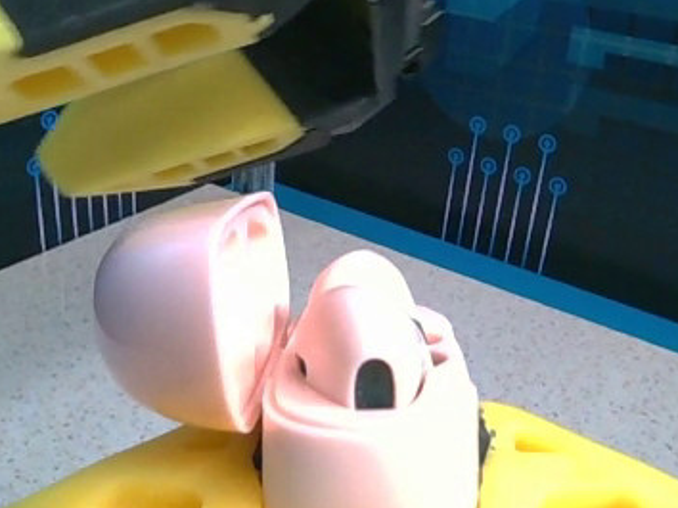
If each half of the frame held a separate inventory, which half's inventory, right or left, would contain the lid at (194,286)?
left
Should a planner that only sees the right half of the picture be able to grasp the lid?
no
